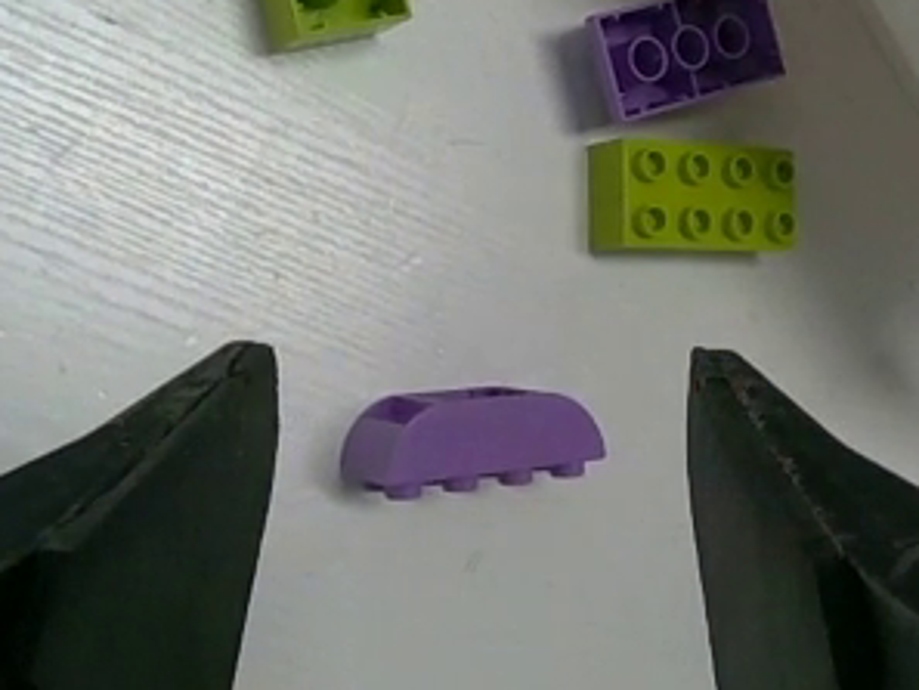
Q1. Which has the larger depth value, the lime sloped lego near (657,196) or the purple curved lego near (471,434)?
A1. The lime sloped lego, it's more distant.

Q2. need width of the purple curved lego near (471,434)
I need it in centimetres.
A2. Probably around 2.5 cm.

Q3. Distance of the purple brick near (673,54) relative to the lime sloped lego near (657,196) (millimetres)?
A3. I'd say 42 mm.

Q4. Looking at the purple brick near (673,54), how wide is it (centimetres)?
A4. About 3.0 cm, judging by the image.

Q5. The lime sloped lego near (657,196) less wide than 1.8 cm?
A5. No

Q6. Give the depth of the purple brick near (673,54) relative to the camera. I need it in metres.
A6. It's about 0.355 m away.

